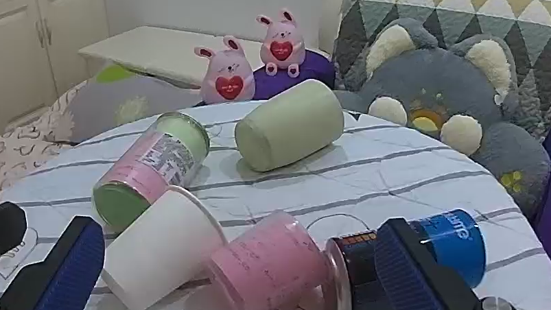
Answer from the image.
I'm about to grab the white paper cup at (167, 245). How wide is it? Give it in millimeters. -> 58 millimeters
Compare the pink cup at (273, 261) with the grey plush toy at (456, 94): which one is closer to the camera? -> the pink cup
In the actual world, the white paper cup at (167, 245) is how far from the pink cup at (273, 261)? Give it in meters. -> 0.077 meters
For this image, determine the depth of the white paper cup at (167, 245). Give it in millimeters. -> 288 millimeters
